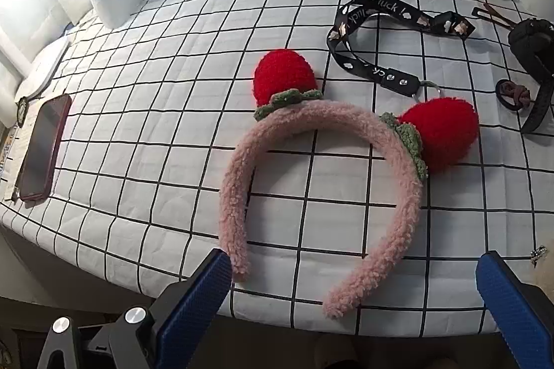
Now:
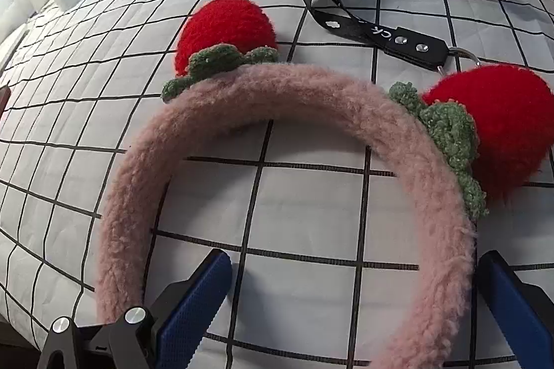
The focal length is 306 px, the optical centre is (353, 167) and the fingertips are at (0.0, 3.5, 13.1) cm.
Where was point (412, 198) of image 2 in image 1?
[393, 170]
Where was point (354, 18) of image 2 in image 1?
[361, 62]
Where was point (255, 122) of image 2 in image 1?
[307, 130]
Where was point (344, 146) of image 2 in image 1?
[358, 143]
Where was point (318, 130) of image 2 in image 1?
[344, 134]
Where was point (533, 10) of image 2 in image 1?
[487, 43]
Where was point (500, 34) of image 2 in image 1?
[457, 66]
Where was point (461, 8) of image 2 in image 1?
[433, 48]
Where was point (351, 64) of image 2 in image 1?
[361, 94]
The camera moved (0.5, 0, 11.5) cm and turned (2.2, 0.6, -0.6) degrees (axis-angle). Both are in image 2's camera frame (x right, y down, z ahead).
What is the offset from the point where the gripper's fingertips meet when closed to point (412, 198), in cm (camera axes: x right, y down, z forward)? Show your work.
In image 1: (393, 170)
Lens distortion: too large to triangulate
Depth ≈ 12.4 cm
Right of the camera = (x - centre x) * depth / focal length = (412 - 353) * 12.4 / 306 = 2.4 cm
Down from the camera = (y - centre y) * depth / focal length = (198 - 167) * 12.4 / 306 = 1.3 cm
Offset = (right, down, depth) - fingertips = (2.4, 1.3, 12.4) - (0.0, 3.5, 13.1) = (2.4, -2.2, -0.7) cm
If I closed now, would that point be between the fingertips? no
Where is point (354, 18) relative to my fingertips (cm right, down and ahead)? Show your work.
In image 1: (361, 62)
Lens distortion: too large to triangulate
Depth ≈ 16.3 cm
Right of the camera ≈ 0.0 cm
Down from the camera ≈ -8.7 cm
Offset = (right, down, depth) - fingertips = (0.0, -8.7, 16.3) - (0.0, 3.5, 13.1) = (0.0, -12.2, 3.2) cm
If I closed now, would that point be between the fingertips? no
